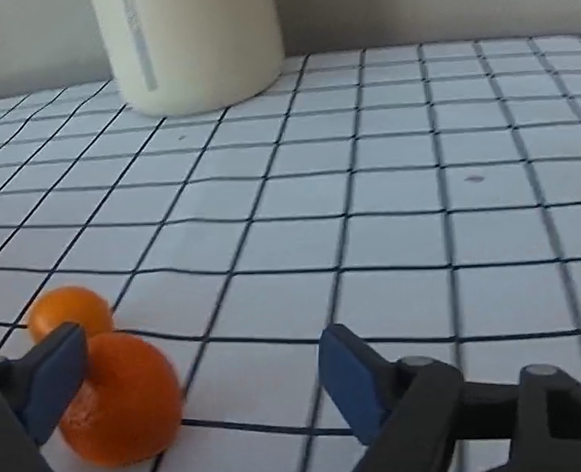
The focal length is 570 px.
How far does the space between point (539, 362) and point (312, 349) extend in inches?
3.22

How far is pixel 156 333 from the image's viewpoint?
0.736ft

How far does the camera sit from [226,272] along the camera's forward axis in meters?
0.250

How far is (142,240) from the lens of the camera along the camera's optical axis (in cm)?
28.1

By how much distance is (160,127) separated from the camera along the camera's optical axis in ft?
1.293

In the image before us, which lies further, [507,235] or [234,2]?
[234,2]

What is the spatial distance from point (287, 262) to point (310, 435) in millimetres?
91

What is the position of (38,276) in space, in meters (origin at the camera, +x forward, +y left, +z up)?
(0.268, 0.125, -0.021)

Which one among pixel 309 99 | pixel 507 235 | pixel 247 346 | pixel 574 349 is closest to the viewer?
pixel 574 349

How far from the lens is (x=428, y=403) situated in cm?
8.4

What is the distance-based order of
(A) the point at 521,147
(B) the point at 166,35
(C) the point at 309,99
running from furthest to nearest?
(C) the point at 309,99, (B) the point at 166,35, (A) the point at 521,147

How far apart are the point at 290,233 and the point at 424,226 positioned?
0.201ft

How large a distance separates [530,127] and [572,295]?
0.140 metres

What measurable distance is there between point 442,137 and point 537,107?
0.073 metres

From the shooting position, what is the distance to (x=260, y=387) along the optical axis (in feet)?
0.639

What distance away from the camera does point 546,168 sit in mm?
273

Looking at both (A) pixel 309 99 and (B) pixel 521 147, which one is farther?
(A) pixel 309 99

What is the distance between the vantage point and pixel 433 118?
1.112ft

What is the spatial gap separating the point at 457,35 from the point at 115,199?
1.070 feet

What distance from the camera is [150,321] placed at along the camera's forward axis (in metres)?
0.230

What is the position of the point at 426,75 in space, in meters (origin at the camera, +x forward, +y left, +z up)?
(0.394, -0.100, 0.112)

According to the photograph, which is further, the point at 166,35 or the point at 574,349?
the point at 166,35

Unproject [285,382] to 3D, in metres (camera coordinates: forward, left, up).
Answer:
(0.195, 0.001, -0.051)
